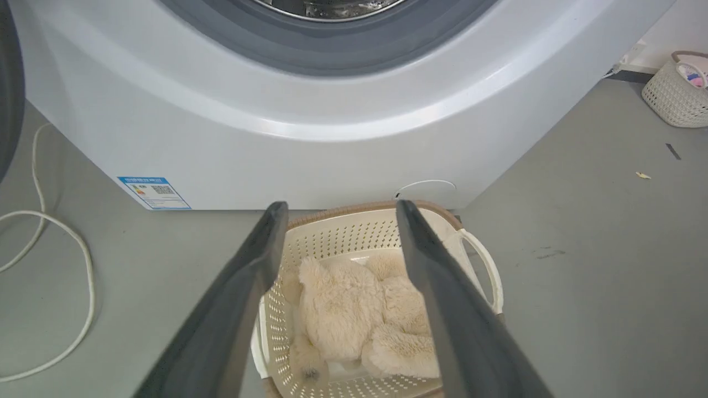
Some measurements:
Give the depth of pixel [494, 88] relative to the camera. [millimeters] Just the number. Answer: 288
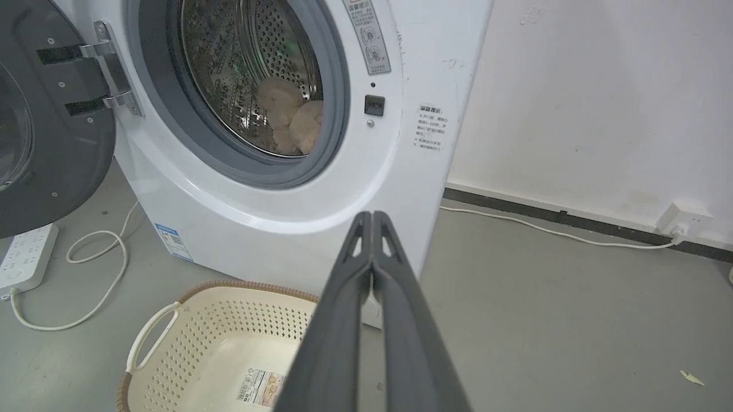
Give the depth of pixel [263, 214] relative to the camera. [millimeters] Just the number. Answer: 500
